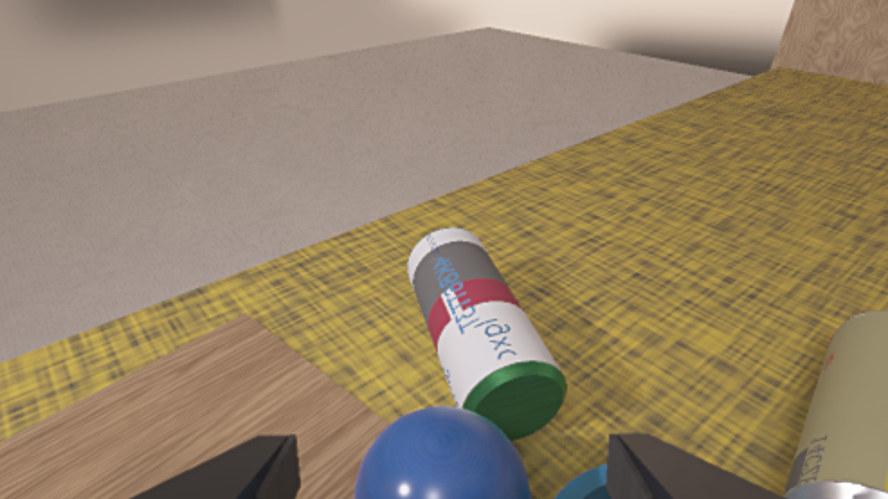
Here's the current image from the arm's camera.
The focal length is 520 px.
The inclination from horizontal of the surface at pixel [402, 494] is 37°.
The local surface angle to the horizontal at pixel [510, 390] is 89°.
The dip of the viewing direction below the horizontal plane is 32°.
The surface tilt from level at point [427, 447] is 9°.
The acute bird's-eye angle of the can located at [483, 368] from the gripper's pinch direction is 75°.
